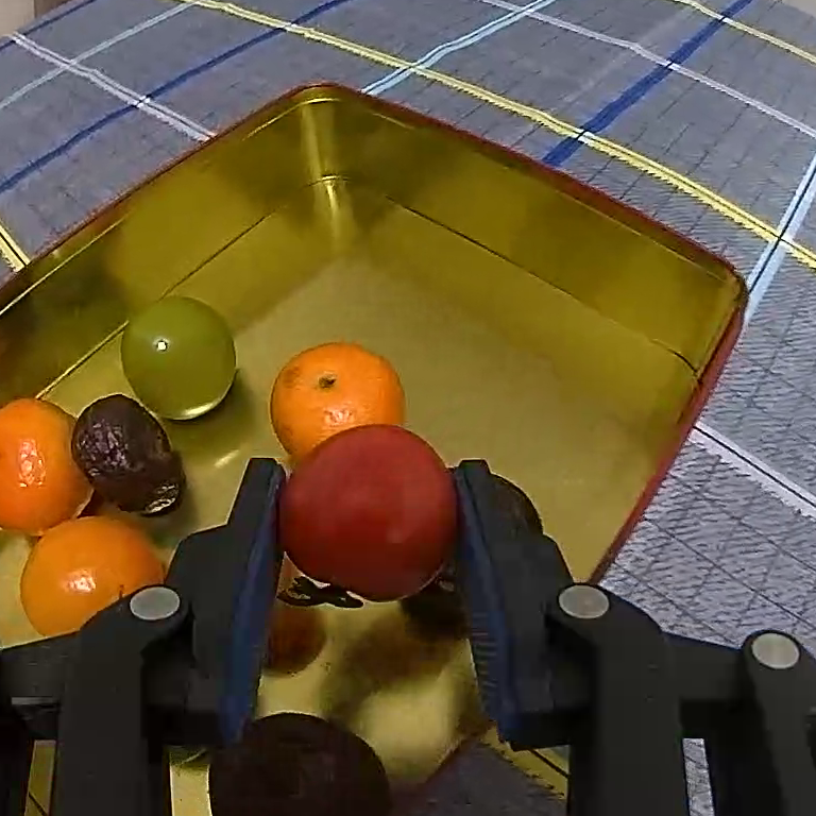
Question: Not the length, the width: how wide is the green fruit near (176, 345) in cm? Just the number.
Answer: 3.4

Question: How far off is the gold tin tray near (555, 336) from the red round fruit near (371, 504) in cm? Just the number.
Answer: 13.0

